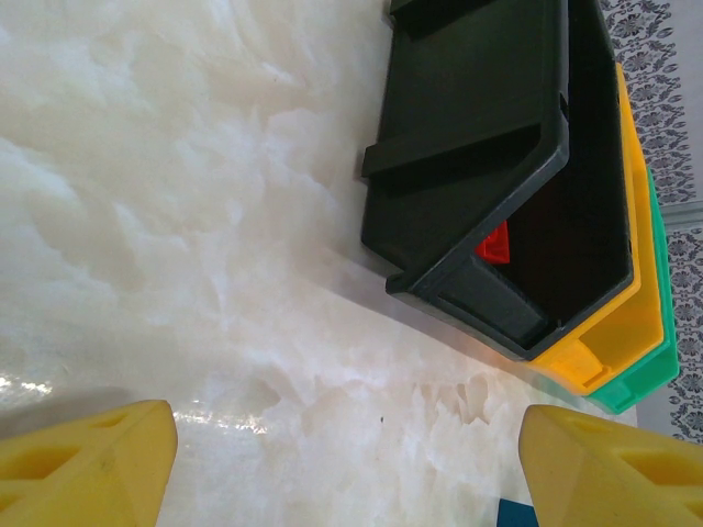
> lateral offset of the orange-yellow container at (623, 329) from the gripper fingers?
Options: left: 8 inches | right: 8 inches
right: 8 inches
> The black container at (499, 131) closer than 9.8 inches to the fingertips?
Options: No | Yes
Yes
> I need the approach-axis distance from the fingertips to the orange-yellow container at (623, 329).
Options: 4 inches | 1 inch | 2 inches | 7 inches
7 inches
